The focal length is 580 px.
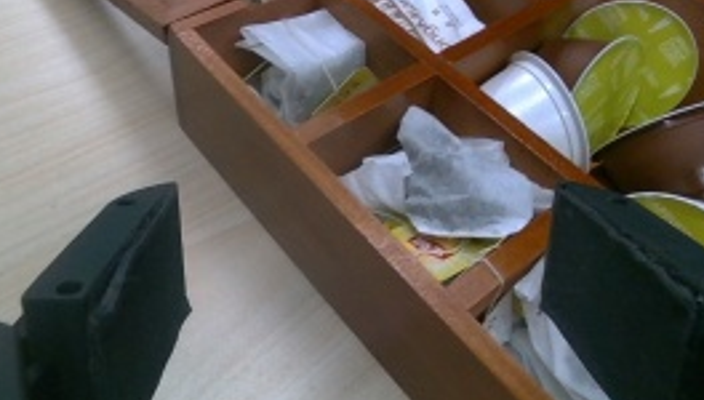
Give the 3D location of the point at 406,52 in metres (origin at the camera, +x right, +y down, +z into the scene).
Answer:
(0.018, -0.051, 0.200)

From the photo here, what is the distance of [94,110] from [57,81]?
25 millimetres

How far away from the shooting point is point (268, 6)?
207 mm

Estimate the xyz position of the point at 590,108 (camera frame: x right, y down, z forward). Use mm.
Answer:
(88, -34, 220)

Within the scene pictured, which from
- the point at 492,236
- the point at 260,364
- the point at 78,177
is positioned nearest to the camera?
the point at 492,236

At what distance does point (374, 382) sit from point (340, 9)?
0.436 feet

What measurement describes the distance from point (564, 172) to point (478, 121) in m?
0.031

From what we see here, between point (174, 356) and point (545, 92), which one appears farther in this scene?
point (545, 92)

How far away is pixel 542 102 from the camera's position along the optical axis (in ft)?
0.649

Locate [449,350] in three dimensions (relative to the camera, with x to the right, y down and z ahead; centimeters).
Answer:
(2.4, 3.8, 14.7)

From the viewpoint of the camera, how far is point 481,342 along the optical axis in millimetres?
140

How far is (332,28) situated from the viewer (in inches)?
8.47

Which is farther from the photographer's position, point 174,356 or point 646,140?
point 646,140

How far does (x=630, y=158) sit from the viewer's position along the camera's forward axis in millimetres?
215

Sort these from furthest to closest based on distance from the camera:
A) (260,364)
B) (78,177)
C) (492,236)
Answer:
(78,177) > (260,364) > (492,236)

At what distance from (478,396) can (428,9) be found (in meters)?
0.155

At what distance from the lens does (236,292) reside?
0.193m

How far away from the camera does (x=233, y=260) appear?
199 mm

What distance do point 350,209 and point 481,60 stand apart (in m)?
0.087

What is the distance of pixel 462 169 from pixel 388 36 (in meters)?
0.062

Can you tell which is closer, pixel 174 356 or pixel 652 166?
pixel 174 356

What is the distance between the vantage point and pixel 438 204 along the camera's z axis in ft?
0.550

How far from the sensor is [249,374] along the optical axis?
0.178 meters
